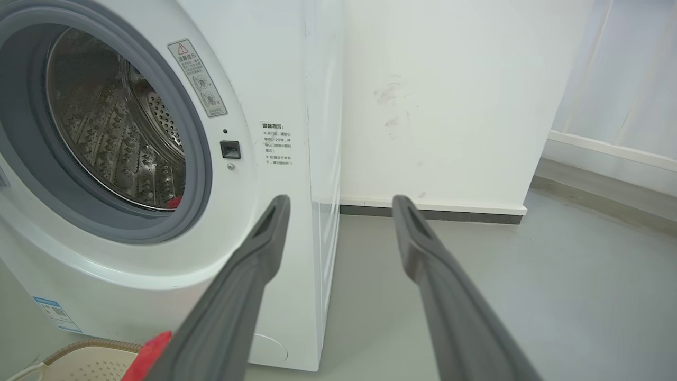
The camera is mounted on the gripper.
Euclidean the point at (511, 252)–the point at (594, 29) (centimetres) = 104
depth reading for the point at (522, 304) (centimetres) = 68
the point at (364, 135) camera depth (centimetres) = 90
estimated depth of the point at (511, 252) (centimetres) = 85
